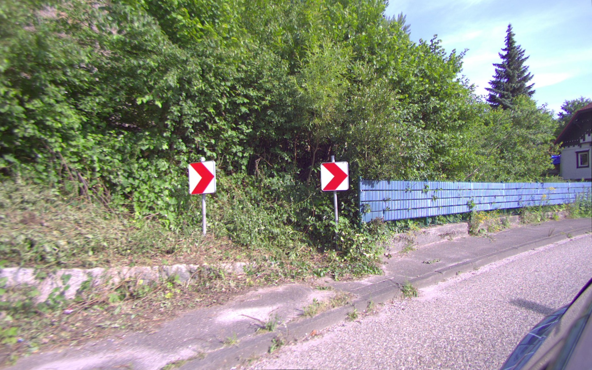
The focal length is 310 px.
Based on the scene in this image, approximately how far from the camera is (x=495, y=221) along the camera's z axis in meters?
8.59

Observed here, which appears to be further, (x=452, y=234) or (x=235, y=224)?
(x=452, y=234)

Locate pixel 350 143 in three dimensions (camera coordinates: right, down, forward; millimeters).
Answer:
(1161, -723, 6125)

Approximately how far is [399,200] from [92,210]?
17.8 ft

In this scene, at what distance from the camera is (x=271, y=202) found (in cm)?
711

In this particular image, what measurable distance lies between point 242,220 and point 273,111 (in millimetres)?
2239

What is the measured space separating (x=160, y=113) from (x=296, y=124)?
8.02ft

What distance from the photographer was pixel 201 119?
20.2 feet

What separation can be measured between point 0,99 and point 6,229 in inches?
59.1

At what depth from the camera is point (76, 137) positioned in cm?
433

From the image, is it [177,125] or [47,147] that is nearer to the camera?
[47,147]

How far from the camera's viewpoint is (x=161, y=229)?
4805mm

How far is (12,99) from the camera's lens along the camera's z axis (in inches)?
140

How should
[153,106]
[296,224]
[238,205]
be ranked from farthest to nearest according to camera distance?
[296,224] > [238,205] > [153,106]

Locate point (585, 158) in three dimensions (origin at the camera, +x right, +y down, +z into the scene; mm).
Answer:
(27892, -2090, 29124)

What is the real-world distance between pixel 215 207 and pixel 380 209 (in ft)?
10.5

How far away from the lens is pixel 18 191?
3611 millimetres

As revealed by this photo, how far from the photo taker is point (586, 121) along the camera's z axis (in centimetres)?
2880

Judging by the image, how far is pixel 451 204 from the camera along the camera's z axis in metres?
7.66

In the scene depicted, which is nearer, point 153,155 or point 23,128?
point 23,128

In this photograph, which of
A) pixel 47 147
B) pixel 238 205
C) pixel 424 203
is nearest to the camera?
pixel 47 147

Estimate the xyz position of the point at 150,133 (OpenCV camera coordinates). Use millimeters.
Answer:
(-2324, -761, 5029)

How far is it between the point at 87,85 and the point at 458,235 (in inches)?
316
